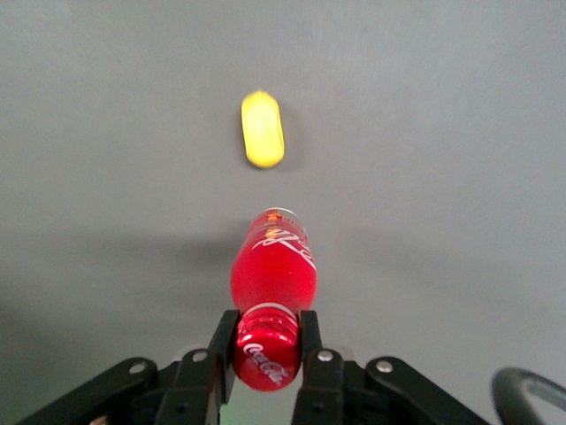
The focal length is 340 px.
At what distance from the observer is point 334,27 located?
39.0 cm

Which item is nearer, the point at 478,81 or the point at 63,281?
the point at 478,81

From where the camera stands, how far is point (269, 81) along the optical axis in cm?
40.2

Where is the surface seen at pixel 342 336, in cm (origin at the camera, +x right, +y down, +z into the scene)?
(7.8, 17.3, 47.7)

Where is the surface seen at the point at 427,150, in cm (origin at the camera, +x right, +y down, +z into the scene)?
(17.5, -7.7, 42.3)

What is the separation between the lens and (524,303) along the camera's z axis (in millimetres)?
473

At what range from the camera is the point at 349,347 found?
0.48 m

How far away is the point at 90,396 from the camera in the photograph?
0.09 meters

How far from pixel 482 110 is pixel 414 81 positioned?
9.3 cm

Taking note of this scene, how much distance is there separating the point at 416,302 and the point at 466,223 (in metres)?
0.12

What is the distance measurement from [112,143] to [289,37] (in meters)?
0.25

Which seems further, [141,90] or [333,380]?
[141,90]

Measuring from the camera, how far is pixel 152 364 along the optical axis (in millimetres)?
110

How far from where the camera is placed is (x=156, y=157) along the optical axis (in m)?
0.42

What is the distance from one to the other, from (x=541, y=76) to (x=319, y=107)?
0.887 feet

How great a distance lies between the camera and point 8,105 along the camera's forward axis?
1.320ft

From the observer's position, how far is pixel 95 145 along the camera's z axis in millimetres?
414

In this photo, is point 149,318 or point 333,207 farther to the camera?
point 149,318

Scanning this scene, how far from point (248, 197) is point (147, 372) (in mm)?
335

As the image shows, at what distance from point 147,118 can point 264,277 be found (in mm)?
323

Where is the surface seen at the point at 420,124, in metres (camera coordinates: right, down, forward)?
(0.164, -0.109, 0.416)

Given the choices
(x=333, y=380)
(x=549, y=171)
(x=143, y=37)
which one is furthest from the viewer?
(x=549, y=171)

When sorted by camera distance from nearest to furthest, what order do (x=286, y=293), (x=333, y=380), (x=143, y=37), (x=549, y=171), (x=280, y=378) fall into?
(x=333, y=380), (x=280, y=378), (x=286, y=293), (x=143, y=37), (x=549, y=171)
